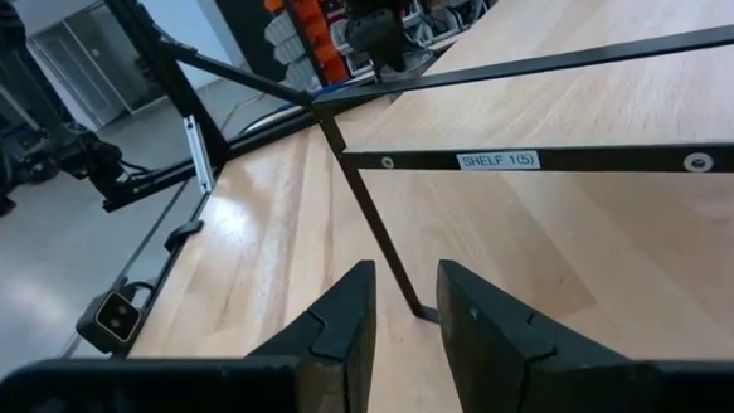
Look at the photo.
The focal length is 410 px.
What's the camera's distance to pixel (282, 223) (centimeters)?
Roughly 51.3 cm.
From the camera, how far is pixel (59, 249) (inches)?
Approximately 138.9 in.
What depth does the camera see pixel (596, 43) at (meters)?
It's about 0.222 m away.
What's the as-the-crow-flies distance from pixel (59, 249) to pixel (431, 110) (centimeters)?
I get 431.2 cm.
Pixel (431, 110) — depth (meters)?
Roughly 0.238 m from the viewpoint.
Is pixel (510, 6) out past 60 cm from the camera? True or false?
false
